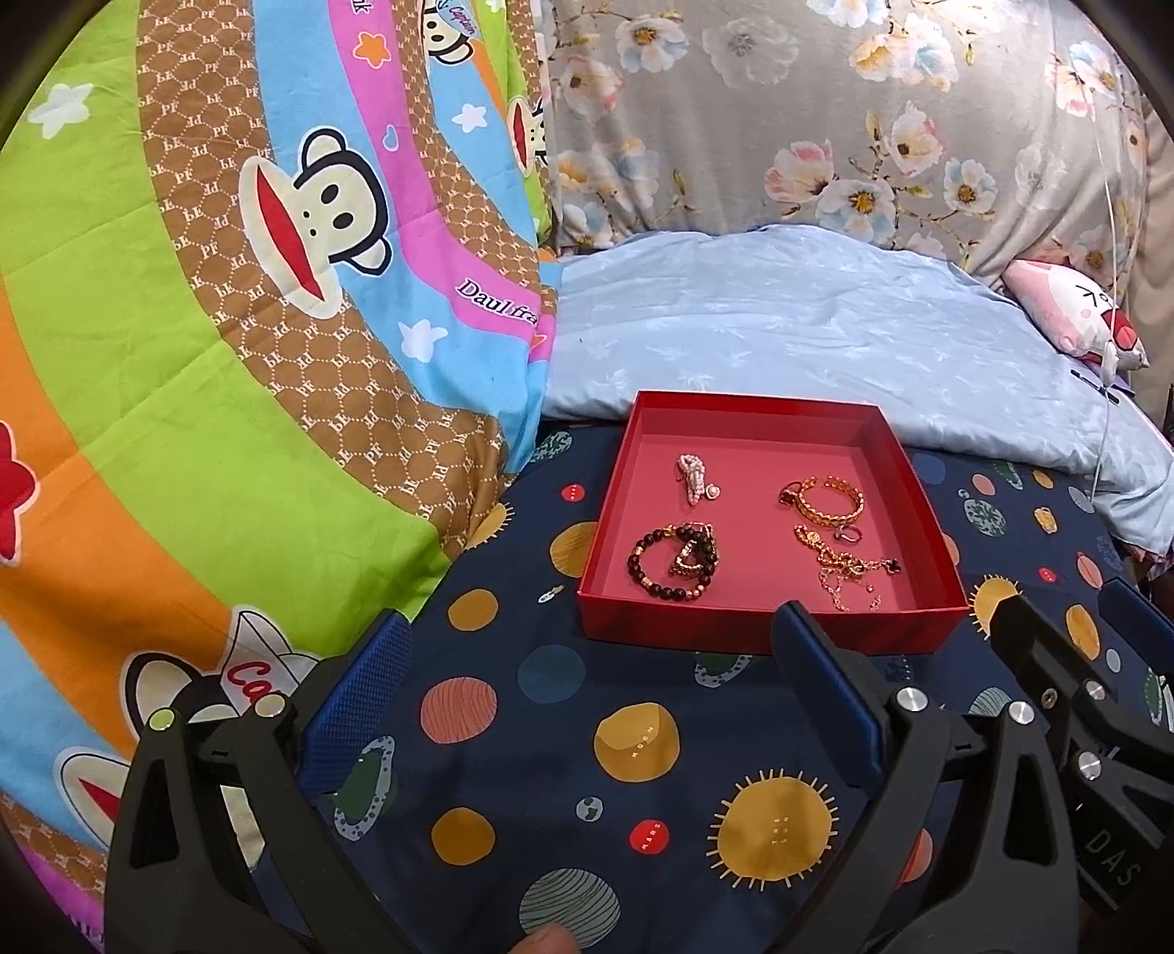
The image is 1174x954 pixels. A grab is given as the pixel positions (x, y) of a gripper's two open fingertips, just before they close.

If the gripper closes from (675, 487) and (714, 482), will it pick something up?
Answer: Yes

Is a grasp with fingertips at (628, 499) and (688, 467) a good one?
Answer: No

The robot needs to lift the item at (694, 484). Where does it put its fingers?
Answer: [[666, 497], [723, 467]]

